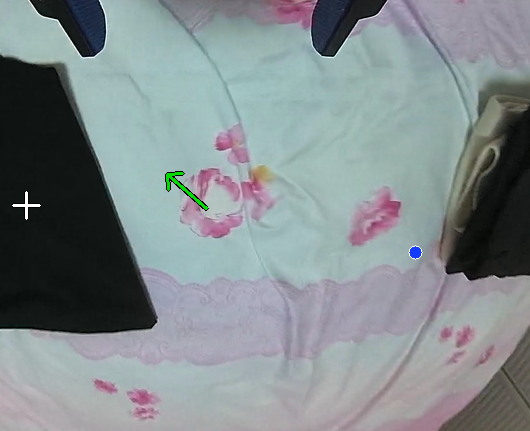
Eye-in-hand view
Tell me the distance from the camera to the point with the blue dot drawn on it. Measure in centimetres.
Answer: 42.7 cm
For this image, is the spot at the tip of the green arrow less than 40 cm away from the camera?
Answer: yes
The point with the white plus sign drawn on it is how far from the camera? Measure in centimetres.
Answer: 27.1 cm
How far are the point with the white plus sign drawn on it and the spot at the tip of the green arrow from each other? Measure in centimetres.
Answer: 13.8 cm
